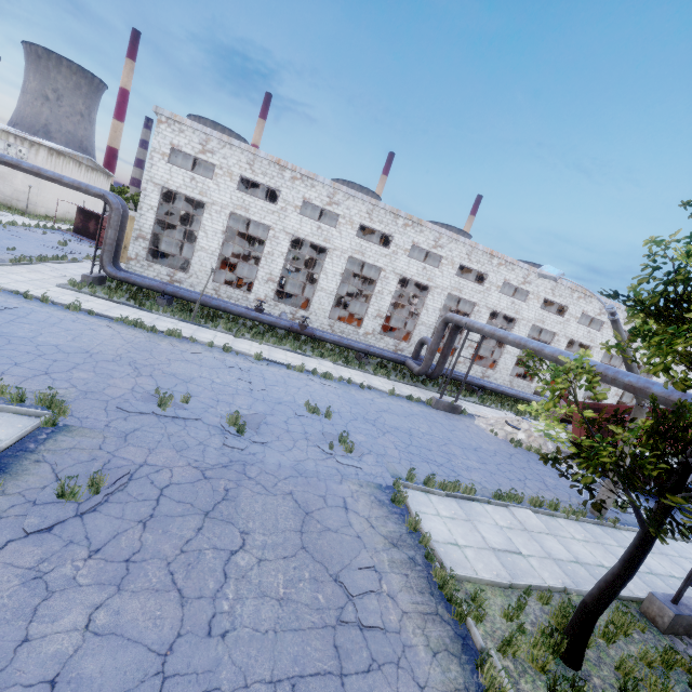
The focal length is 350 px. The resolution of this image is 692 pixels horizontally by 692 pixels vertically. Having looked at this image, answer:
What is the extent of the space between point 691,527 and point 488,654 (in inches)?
142

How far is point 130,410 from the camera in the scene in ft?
30.2

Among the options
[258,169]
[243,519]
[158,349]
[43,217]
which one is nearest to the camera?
[243,519]

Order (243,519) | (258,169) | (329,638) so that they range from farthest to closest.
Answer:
(258,169) → (243,519) → (329,638)

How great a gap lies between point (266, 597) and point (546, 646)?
15.9 feet

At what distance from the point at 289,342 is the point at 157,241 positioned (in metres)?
15.0

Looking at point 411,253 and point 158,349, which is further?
point 411,253

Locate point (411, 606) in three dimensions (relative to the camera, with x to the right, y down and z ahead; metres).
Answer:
(1.21, 4.80, 6.39)

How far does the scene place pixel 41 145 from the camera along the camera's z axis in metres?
38.0

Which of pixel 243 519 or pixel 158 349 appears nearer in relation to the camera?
pixel 243 519

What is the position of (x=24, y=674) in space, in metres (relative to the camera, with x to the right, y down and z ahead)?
(-3.55, 3.62, 3.82)

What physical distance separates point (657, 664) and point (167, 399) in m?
12.8

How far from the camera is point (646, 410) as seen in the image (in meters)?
12.0

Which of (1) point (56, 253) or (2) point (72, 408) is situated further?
(1) point (56, 253)

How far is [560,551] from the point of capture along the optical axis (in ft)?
32.3

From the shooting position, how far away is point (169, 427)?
9.19 metres

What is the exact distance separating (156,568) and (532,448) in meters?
17.6

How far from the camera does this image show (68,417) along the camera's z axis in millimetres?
8188

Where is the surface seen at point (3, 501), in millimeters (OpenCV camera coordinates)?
(-5598, 2538, 5660)

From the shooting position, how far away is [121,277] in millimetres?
20000

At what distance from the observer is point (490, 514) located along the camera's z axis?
34.6 feet

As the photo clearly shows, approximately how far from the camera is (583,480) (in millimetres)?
6059

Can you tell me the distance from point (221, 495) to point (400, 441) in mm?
7771
